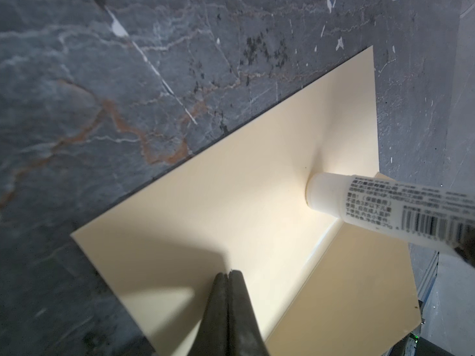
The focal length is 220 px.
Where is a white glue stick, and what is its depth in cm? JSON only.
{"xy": [425, 215], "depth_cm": 8.9}
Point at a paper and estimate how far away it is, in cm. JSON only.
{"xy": [225, 215], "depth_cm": 9.5}
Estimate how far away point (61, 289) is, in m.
0.061
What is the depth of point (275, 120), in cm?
11.0
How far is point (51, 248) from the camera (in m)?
0.059
